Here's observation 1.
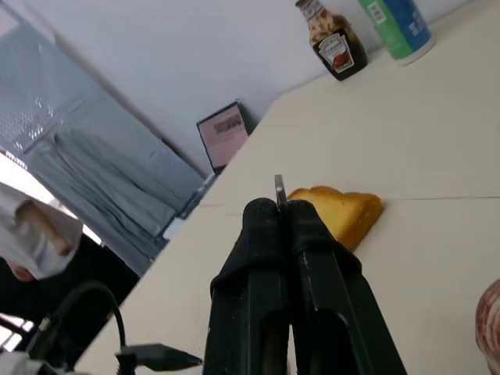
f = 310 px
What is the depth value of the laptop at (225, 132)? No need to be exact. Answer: 1072 mm.
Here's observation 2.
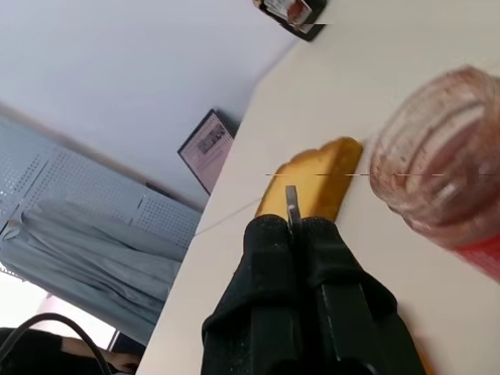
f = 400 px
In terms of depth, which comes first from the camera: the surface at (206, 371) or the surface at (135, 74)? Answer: The surface at (206, 371).
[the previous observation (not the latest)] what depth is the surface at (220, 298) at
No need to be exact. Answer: 63 mm.
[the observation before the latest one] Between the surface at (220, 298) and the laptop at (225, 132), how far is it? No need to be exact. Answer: 1033 mm.
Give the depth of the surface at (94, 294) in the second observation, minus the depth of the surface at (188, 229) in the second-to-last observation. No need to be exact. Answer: 696 mm.
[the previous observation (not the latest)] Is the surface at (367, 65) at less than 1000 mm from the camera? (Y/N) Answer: Y.
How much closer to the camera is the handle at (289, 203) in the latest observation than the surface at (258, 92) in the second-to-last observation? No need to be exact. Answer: 773 mm.
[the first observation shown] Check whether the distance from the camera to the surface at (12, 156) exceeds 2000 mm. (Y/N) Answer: N.
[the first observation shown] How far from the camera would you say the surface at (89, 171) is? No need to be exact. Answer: 1272 mm.
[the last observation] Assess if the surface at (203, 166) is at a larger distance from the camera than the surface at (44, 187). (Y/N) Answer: N.
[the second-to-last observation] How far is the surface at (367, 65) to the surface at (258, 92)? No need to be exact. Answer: 365 mm.
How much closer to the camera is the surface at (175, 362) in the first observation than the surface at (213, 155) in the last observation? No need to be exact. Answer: 899 mm.
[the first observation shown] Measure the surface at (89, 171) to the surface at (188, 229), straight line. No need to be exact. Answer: 841 mm.
